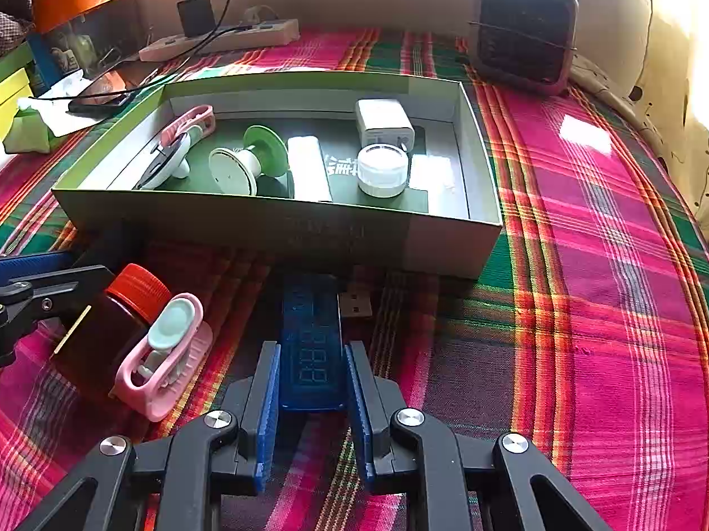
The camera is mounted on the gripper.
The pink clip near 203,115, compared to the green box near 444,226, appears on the left side in the image.
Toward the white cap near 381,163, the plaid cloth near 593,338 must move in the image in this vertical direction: up.
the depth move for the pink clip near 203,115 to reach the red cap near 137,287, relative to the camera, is closer
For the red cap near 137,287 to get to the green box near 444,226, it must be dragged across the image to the right.
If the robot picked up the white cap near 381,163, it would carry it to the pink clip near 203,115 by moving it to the left in the frame.
